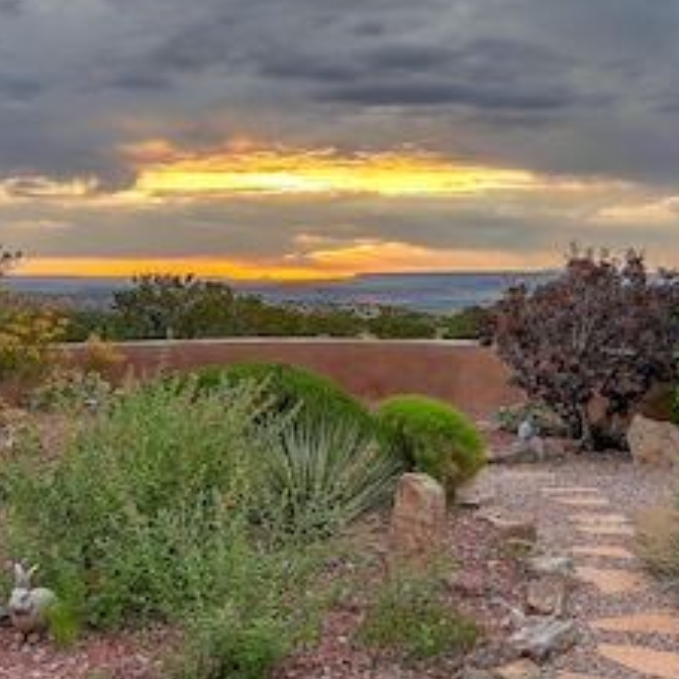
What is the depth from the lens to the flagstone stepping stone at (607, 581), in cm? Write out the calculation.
Edge pixels: (575, 574), (648, 582)
Actual size across the line of sight ≈ 31.9 cm
Size in pixels = √((648 - 575)² + (582 - 574)²) = 73 px
Focal length ≈ 960 px
Depth = focal length · actual size / size in pixels = 960 · 31.9 / 73 = 419.5 cm
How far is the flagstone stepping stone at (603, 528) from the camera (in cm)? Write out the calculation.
Edge pixels: (574, 528), (632, 528)
Actual size across the line of sight ≈ 30.9 cm
Size in pixels = 632 - 574 = 58 px
Depth = focal length · actual size / size in pixels = 960 · 30.9 / 58 = 511.4 cm
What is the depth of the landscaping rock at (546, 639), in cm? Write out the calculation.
Edge pixels: (508, 639), (574, 639)
Actual size across the line of sight ≈ 23.4 cm
Size in pixels = 574 - 508 = 66 px
Depth = focal length · actual size / size in pixels = 960 · 23.4 / 66 = 340.4 cm
